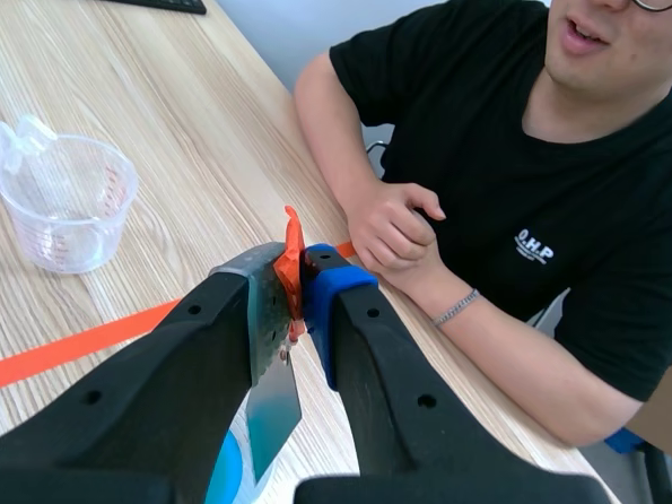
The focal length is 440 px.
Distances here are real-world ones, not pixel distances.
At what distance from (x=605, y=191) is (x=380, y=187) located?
258 mm

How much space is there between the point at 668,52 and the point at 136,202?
51.3 centimetres

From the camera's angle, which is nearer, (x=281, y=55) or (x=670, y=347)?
(x=670, y=347)

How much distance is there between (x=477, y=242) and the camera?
603 mm

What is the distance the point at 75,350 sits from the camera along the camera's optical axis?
13.47 inches

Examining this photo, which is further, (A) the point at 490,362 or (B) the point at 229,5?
(B) the point at 229,5

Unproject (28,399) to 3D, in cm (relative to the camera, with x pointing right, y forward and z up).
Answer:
(-21.6, 30.9, -10.4)

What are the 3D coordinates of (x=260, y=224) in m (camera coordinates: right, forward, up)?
(-0.087, 0.510, 0.032)

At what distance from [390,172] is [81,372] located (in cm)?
50.1

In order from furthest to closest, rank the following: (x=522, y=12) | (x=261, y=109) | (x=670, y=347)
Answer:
1. (x=261, y=109)
2. (x=522, y=12)
3. (x=670, y=347)

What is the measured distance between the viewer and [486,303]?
519 millimetres

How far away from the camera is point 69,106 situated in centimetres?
48.6

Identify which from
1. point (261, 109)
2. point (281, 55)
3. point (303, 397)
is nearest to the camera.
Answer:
point (303, 397)

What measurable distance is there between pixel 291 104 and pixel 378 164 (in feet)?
0.889

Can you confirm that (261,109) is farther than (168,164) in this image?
Yes

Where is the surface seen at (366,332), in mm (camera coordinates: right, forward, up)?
(6, 83, -15)

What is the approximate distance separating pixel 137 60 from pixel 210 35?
0.535ft

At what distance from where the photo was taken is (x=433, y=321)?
53.5 centimetres

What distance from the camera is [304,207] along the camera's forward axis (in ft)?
1.842

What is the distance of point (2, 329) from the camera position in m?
0.328

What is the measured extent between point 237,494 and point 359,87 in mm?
532

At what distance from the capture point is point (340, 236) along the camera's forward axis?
22.01 inches

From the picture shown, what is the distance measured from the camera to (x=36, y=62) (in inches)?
19.76
